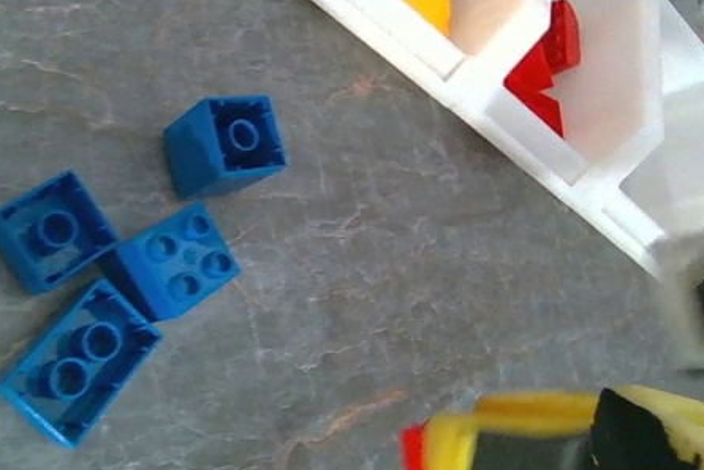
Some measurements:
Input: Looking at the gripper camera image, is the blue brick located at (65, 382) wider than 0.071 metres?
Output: no
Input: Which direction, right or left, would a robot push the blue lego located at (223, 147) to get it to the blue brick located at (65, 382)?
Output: left
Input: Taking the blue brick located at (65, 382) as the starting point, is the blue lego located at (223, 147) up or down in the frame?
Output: up
